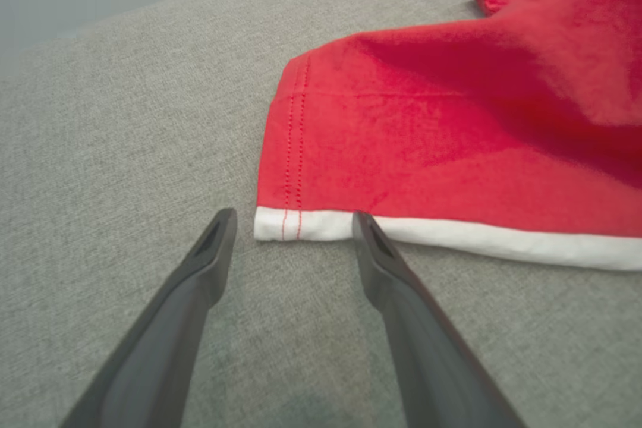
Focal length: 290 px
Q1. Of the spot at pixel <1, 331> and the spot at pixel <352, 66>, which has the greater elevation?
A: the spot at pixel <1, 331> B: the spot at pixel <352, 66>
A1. B

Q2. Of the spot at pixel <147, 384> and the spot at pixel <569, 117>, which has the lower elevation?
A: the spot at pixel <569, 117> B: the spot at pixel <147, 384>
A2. A

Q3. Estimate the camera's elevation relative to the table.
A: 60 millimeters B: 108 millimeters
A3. B

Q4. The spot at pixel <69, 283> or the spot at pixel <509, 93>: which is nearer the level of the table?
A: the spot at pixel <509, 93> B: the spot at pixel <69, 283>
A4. B

